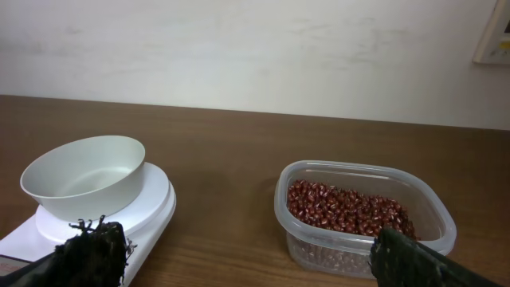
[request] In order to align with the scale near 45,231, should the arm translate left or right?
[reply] Left.
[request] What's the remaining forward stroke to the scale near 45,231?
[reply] Approx. 12.9 cm.
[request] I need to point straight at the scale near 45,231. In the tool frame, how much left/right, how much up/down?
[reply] 21.5 cm left; 12.2 cm down.
